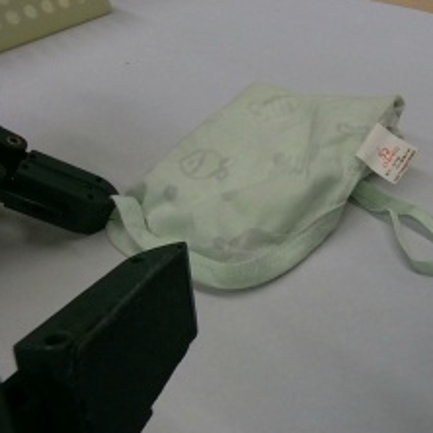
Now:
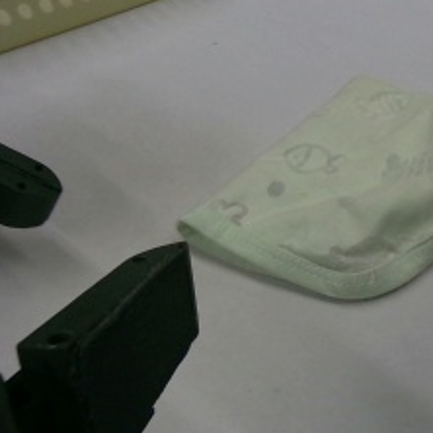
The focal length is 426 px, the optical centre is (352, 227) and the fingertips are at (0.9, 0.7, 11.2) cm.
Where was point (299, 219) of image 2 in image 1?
[190, 218]
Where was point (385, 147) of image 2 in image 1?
[272, 146]
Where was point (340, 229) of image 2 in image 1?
[225, 224]
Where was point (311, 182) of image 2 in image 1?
[203, 184]
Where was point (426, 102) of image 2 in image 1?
[312, 102]
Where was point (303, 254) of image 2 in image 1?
[193, 249]
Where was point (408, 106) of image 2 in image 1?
[298, 107]
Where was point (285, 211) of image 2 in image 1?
[179, 212]
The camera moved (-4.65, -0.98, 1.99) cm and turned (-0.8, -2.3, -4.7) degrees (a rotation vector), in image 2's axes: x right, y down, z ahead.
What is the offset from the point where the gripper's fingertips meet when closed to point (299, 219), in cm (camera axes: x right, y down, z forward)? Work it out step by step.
In image 1: (190, 218)
Lens distortion: small
Corrected for the turn = (190, 218) rotated by (0.8, 2.3, 4.7) degrees = (211, 200)
Shift in x = 211 − 299 = -88 px
Pixels from centre = 211 − 352 = -141 px
Depth = (focal length × move right − pixels from centre × move ahead) / shift = (426 × (-4.65) − (-141) × 1.99) / (-88) = (-1980.9 − (-280.59)) / (-88) = -1700.31 / (-88) = 19.3 cm
Right of the camera = (x − centre x) × depth / focal length = (299 − 352) × 19.3 / 426 = -2.4 cm
Down from the camera = (y − centre y) × depth / focal length = (219 − 227) × 19.3 / 426 = -0.4 cm
Offset = (right, down, depth) − fingertips = (-2.4, -0.4, 19.3) − (0.9, 0.7, 11.2) = (-3.3, -1.1, 8.1) cm
Would the fingertips close on that exact spot? no
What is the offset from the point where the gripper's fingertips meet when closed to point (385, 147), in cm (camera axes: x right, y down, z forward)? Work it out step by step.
In image 1: (272, 146)
Lens distortion: small
Corrected for the turn = (272, 146) rotated by (0.8, 2.3, 4.7) degrees = (296, 135)
Shift in x = 296 − 385 = -89 px
Pixels from centre = 296 − 352 = -56 px
Depth = (focal length × move right − pixels from centre × move ahead) / shift = (426 × (-4.65) − (-56) × 1.99) / (-89) = (-1980.9 − (-111.44)) / (-89) = -1869.46 / (-89) = 21.0 cm
Right of the camera = (x − centre x) × depth / focal length = (385 − 352) × 21.0 / 426 = 1.6 cm
Down from the camera = (y − centre y) × depth / focal length = (147 − 227) × 21.0 / 426 = -3.9 cm
Offset = (right, down, depth) − fingertips = (1.6, -3.9, 21.0) − (0.9, 0.7, 11.2) = (0.7, -4.6, 9.8) cm
Would the fingertips close on that exact spot? no
